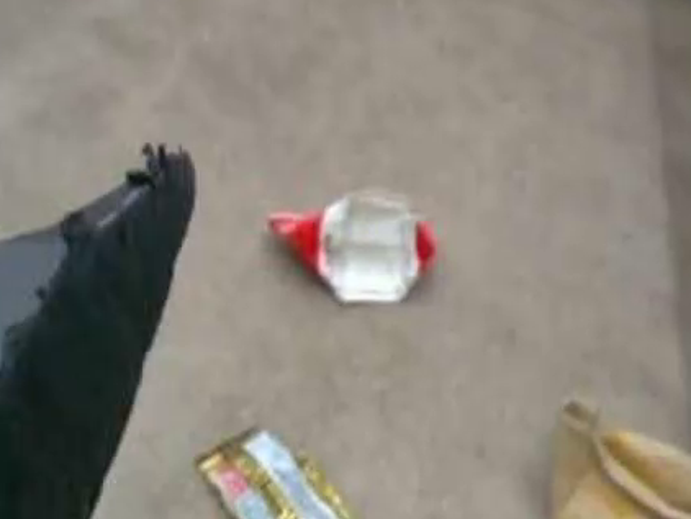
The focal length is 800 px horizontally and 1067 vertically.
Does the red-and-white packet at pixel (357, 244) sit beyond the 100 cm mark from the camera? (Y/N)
N.
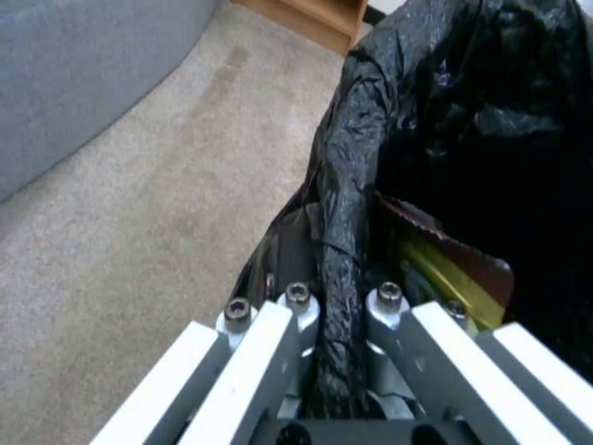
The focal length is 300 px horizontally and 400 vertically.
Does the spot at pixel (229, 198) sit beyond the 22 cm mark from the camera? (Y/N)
Y.
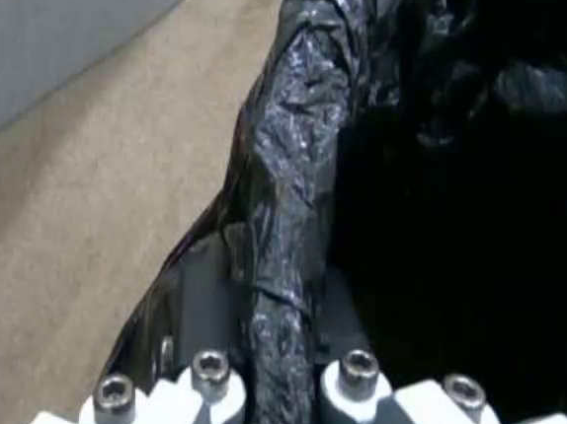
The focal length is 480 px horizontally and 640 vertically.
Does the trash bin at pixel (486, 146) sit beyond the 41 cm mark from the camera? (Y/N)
N.
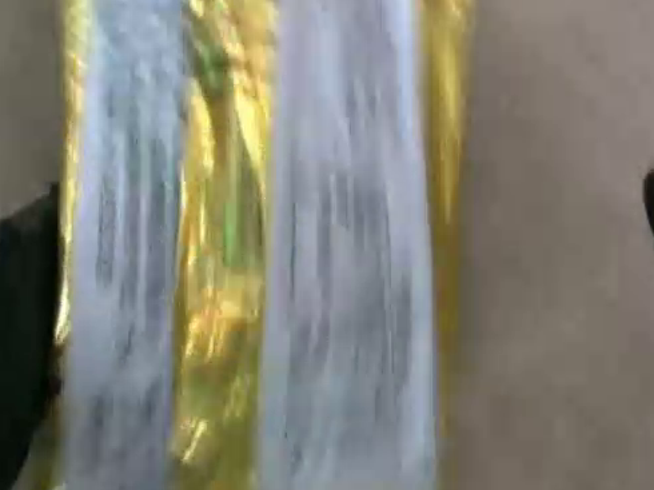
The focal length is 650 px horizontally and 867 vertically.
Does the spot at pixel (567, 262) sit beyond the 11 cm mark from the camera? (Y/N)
Y.
